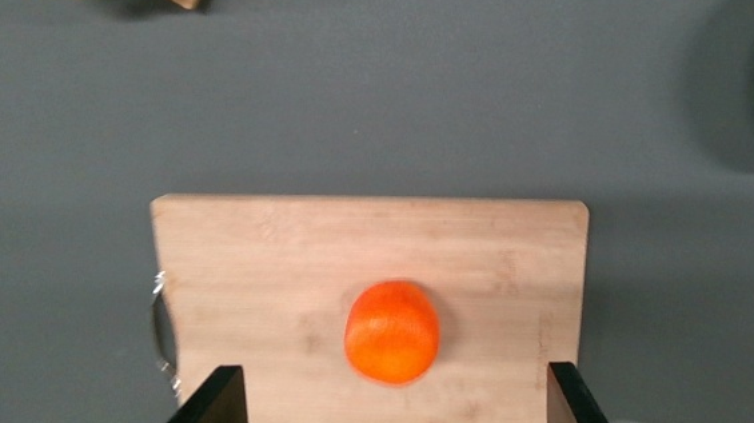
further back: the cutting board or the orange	The cutting board
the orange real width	0.07 m
